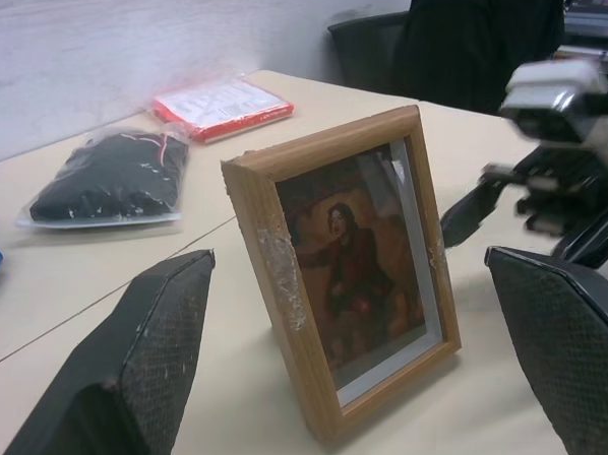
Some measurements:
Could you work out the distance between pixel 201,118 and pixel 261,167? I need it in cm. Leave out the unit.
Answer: 49.8
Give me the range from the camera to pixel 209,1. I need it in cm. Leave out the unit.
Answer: 75.8
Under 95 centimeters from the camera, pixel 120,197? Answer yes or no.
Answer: yes
